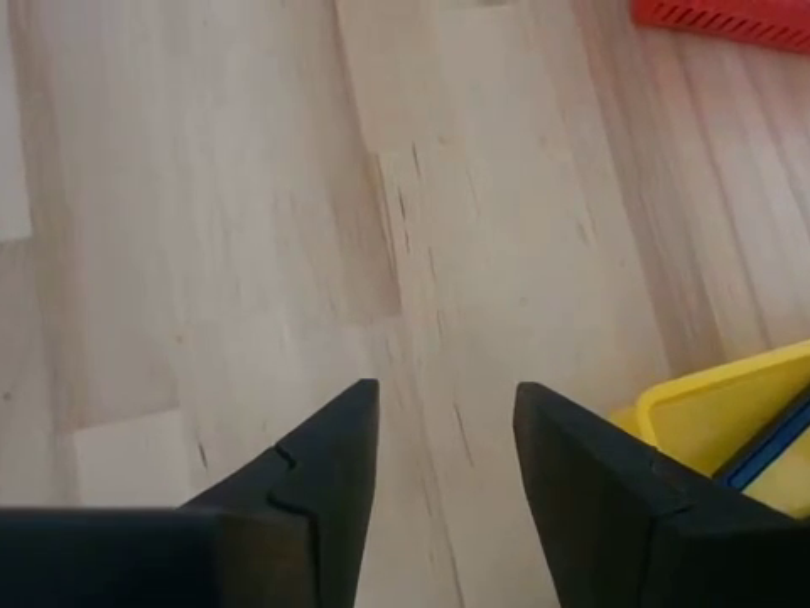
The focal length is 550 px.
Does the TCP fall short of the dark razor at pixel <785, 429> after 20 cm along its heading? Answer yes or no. no
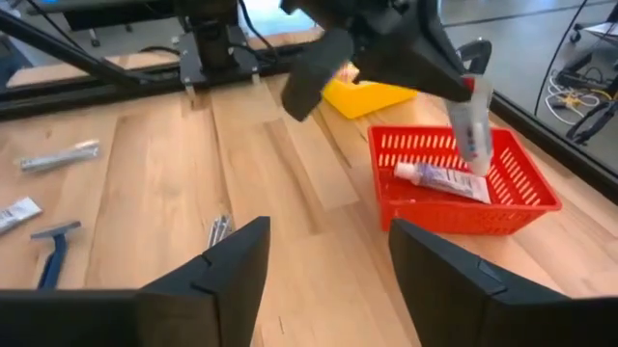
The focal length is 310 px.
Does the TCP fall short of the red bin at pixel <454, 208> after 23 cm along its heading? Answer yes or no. no
